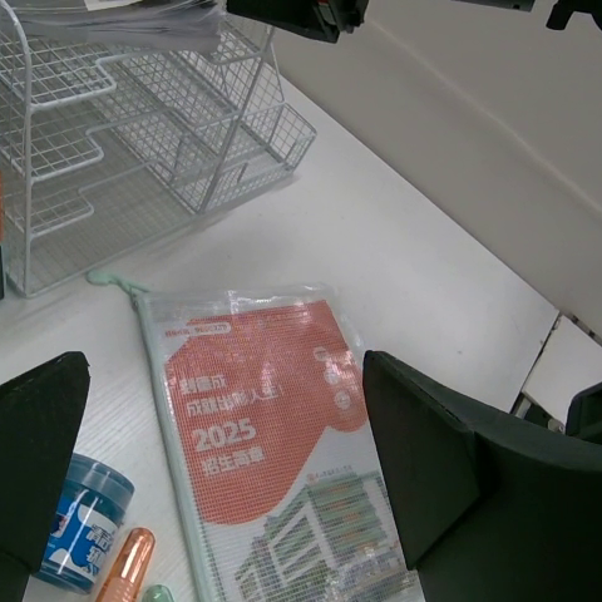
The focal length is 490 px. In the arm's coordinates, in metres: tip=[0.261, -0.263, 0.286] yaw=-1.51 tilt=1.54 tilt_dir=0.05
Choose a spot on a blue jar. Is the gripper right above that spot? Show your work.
Blue jar: pixel (95, 494)
Going straight down, the gripper lands at: (114, 545)
Gap right in the image ≈ -0.021 m
Gap up in the image ≈ 0.019 m
Image right, in the arm's axes = (cos(yaw), sin(yaw)) = (cos(-1.51), sin(-1.51)) = (0.061, -0.998)
Image up, in the arm's axes = (-sin(yaw), cos(yaw)) = (0.998, 0.061)
Move = gap right × image right + gap up × image up = -0.021 × (0.061, -0.998) + 0.019 × (0.998, 0.061) = (0.018, 0.022) m
New position = tip + move = (0.261, -0.263) + (0.018, 0.022) = (0.279, -0.241) m
Distance to move = √(0.018² + 0.022²) = 0.028 m
Lined up (within 0.02 m)? 0.028 ≥ 0.02, so no
